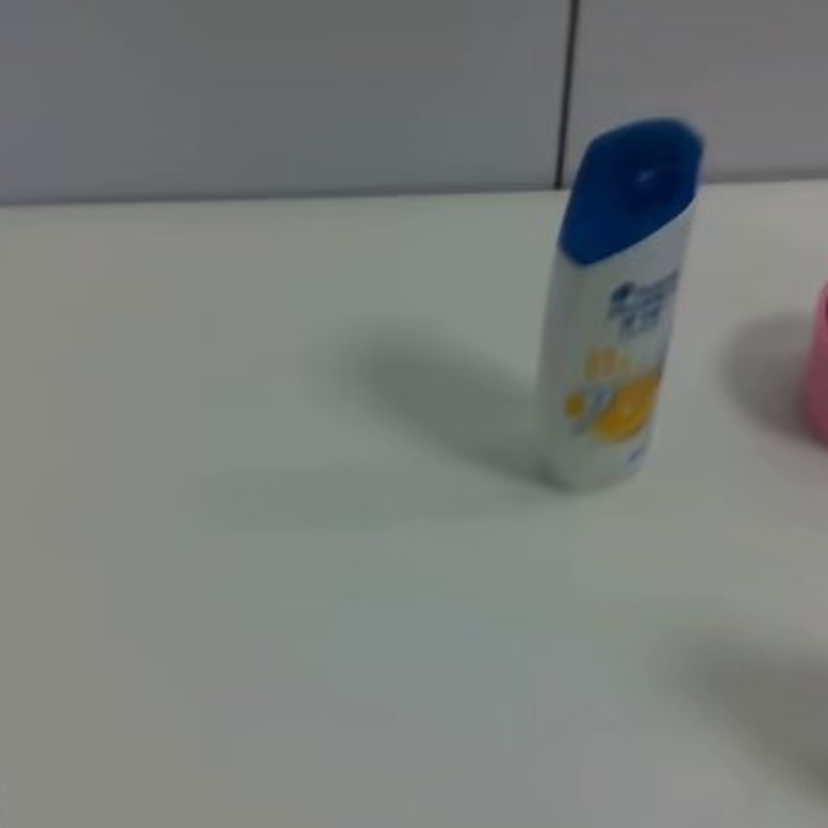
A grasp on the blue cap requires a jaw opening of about 54 millimeters.
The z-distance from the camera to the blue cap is 434 millimeters.
